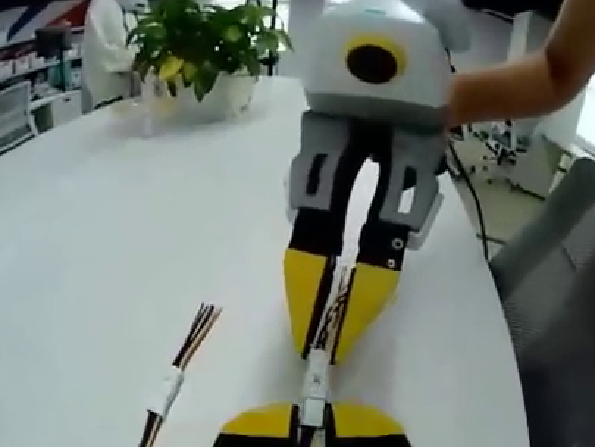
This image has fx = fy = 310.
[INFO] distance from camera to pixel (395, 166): 15.6 centimeters
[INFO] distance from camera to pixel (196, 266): 26.5 centimeters
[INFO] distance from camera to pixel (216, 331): 20.7 centimeters
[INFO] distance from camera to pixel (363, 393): 17.1 centimeters
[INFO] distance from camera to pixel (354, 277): 13.8 centimeters
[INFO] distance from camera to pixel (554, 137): 242.4 centimeters
